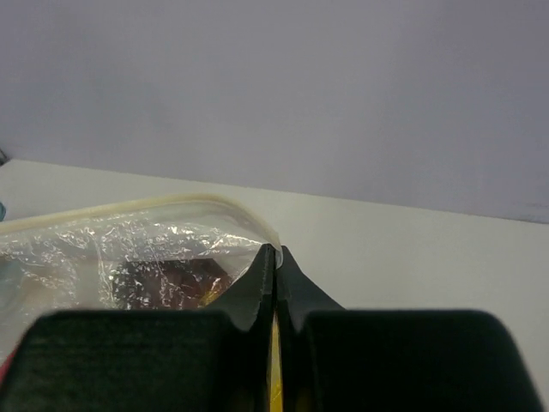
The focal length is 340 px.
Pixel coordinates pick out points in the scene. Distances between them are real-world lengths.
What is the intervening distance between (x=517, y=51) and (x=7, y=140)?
0.95 meters

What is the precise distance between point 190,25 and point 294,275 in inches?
17.80

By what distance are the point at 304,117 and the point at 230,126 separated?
12.7 centimetres

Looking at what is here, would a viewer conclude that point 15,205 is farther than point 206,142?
Yes

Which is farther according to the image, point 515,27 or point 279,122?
point 279,122

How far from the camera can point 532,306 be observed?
1.324 feet

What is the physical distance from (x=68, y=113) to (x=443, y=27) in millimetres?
640

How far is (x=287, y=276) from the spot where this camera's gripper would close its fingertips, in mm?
45

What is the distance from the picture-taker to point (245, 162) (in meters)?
0.58

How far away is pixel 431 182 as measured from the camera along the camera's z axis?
502 millimetres

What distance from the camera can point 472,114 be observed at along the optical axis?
1.377 ft

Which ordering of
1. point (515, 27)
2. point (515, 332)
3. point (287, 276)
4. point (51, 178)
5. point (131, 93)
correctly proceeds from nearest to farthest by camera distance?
1. point (287, 276)
2. point (515, 27)
3. point (515, 332)
4. point (131, 93)
5. point (51, 178)

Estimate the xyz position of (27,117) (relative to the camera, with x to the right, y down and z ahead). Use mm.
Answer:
(-509, -187, 673)

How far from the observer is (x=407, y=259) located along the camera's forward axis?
1.552 ft

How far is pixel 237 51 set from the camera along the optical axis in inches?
17.90

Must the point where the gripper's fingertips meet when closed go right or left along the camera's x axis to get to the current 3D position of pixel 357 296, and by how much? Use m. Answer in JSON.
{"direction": "right", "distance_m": 0.105}

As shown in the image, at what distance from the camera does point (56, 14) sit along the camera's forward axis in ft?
1.63

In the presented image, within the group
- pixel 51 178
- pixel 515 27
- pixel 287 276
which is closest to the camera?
pixel 287 276

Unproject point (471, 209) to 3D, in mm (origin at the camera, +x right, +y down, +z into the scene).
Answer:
(298, 0, 515)

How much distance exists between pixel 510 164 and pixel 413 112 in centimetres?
15.1

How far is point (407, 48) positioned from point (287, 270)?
0.38 m

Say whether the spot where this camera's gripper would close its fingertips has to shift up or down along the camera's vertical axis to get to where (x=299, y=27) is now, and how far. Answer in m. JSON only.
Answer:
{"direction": "up", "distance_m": 0.243}

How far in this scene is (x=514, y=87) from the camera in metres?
0.39

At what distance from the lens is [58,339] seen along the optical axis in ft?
0.10

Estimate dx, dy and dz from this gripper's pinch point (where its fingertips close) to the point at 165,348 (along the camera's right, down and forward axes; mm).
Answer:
(-9, -6, -118)

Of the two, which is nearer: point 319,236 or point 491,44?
point 491,44

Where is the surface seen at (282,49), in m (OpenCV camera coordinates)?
(0.006, -0.208, 0.435)
